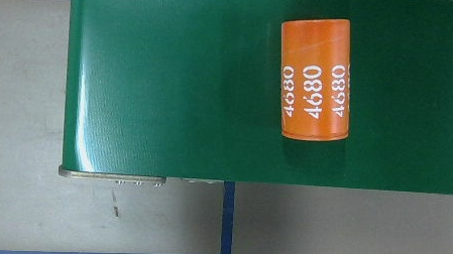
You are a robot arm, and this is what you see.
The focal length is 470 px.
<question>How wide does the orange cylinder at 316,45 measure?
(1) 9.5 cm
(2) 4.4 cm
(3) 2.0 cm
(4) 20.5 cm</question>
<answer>(2) 4.4 cm</answer>
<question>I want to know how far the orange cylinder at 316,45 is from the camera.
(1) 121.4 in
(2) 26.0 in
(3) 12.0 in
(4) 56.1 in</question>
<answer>(3) 12.0 in</answer>
